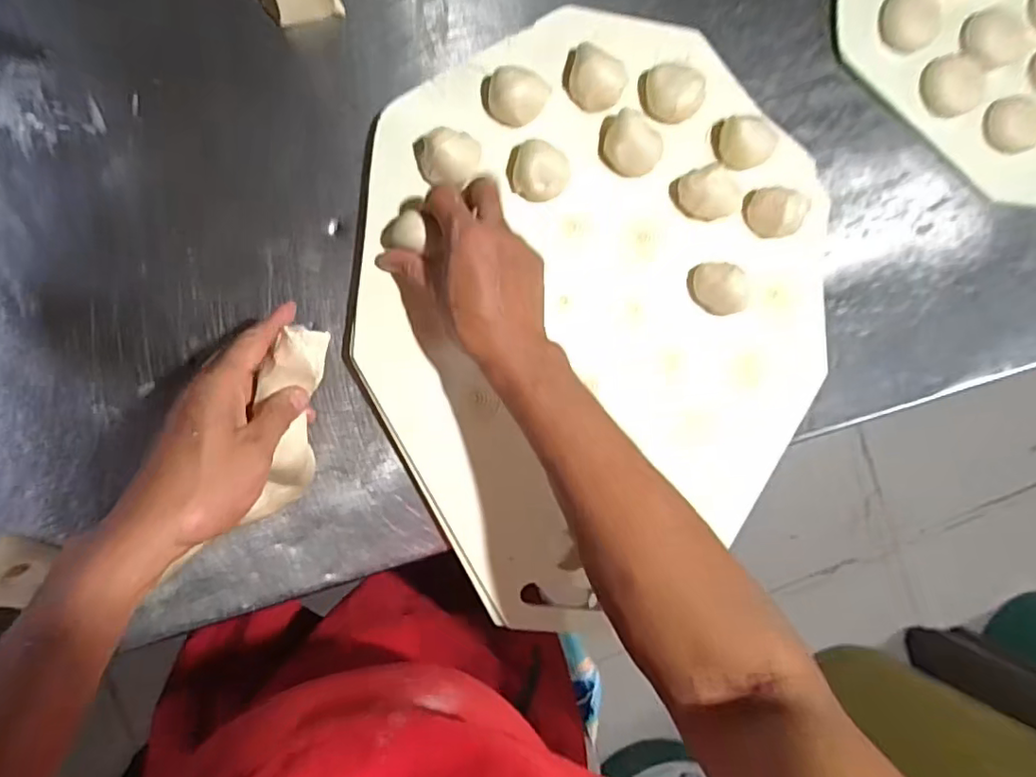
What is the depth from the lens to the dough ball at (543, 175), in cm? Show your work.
Edges: (537, 139), (537, 202)
Real size parallel to the image plane ≈ 5.2 cm
Size in the image = 202 - 139 = 63 px
Focal length ≈ 590 px
Distance = focal length · real size / size in the image = 590 · 5.2 / 63 = 48.7 cm
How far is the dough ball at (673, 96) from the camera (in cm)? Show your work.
Edges: (642, 93), (705, 93)
Real size parallel to the image plane ≈ 5.3 cm
Size in the image = 705 - 642 = 63 px
Distance = focal length · real size / size in the image = 590 · 5.3 / 63 = 49.6 cm
